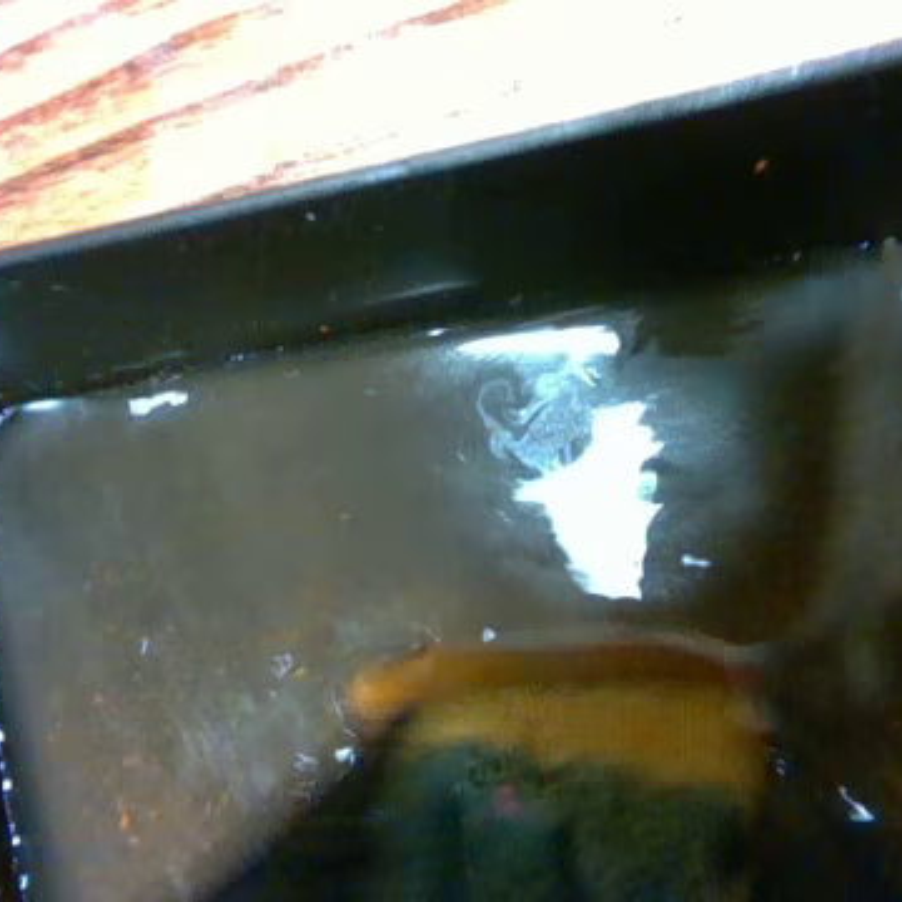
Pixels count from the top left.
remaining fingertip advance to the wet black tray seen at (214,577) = 1.6 cm.
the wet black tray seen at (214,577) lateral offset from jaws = 4.4 cm to the left.
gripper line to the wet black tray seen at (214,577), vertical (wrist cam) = 1.2 cm up.
